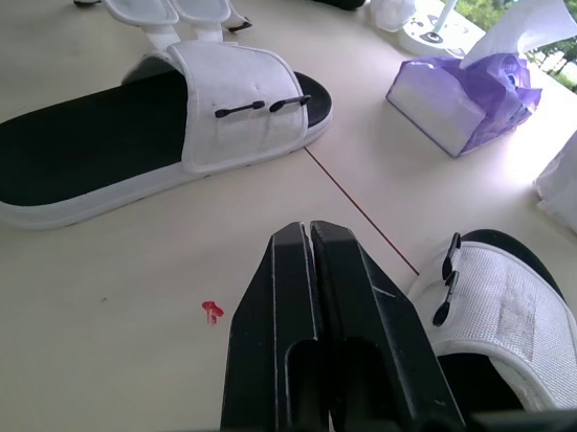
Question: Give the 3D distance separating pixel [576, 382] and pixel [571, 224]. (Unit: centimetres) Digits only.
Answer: 19

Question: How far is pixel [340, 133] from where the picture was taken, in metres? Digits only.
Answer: 0.36

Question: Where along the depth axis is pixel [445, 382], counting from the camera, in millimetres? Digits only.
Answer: 62

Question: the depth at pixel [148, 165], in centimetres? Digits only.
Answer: 25

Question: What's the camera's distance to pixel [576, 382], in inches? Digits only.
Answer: 7

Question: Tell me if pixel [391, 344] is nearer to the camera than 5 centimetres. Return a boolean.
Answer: false

